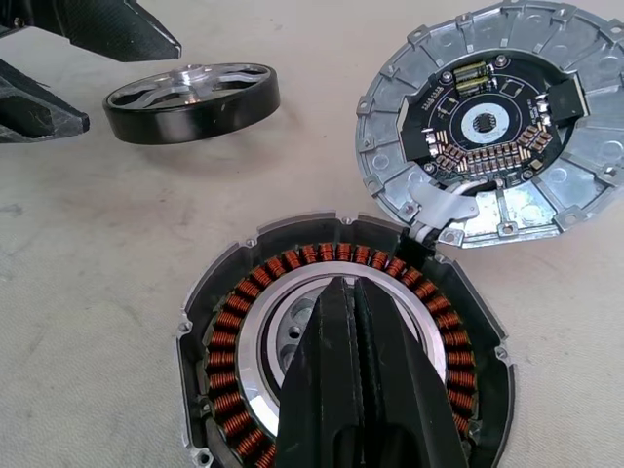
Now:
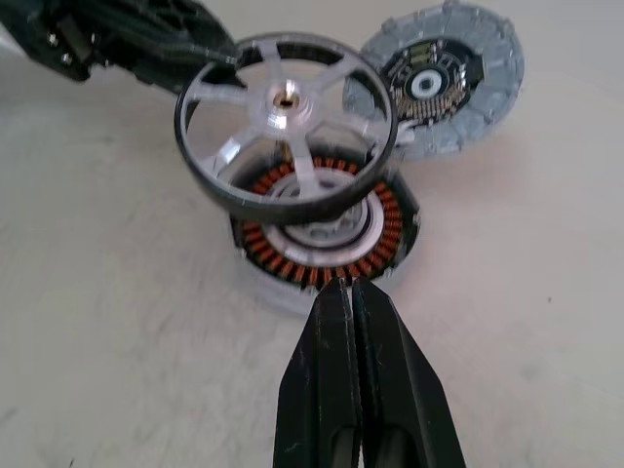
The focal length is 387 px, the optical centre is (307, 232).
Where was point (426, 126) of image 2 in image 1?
[494, 190]
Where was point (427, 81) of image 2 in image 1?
[486, 118]
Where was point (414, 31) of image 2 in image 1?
[459, 44]
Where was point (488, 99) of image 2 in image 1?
[599, 147]
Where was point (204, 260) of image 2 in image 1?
[139, 437]
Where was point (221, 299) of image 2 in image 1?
out of view
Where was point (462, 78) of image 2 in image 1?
[543, 114]
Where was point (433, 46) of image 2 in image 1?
[489, 65]
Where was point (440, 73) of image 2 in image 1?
[505, 106]
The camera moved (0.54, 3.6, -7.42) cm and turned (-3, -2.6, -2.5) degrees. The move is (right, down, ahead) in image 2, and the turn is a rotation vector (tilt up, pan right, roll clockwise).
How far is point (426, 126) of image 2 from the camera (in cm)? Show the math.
Match in image 1: (494, 190)
Lens distortion: small
Without the rotation = (494, 190) rotated by (3, 2.6, 2.5) degrees = (520, 177)
Shift in x = 520 - 426 = 94 px
Pixels from centre = 520 - 307 = 213 px
Depth = (focal length × move right - pixels from centre × move ahead) / shift = (387 × 0.54 - 213 × (-7.42)) / 94 = (208.98 - (-1580.46)) / 94 = 1789.44 / 94 = 19.0 cm
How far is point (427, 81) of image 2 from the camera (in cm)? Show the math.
Match in image 1: (486, 118)
Lens distortion: small
Without the rotation = (486, 118) rotated by (3, 2.6, 2.5) degrees = (517, 101)
Shift in x = 517 - 427 = 90 px
Pixels from centre = 517 - 307 = 210 px
Depth = (focal length × move right - pixels from centre × move ahead) / shift = (387 × 0.54 - 210 × (-7.42)) / 90 = (208.98 - (-1558.2)) / 90 = 1767.18 / 90 = 19.6 cm
